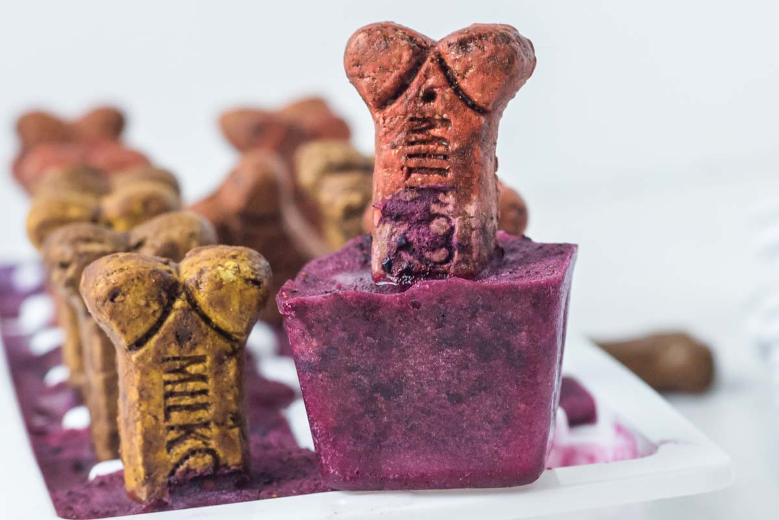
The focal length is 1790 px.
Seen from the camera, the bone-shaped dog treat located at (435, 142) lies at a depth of 0.25 m.
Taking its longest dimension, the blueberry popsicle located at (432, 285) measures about 0.06 m.
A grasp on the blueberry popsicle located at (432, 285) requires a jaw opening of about 0.04 m.
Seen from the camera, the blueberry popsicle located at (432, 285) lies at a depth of 0.24 m.
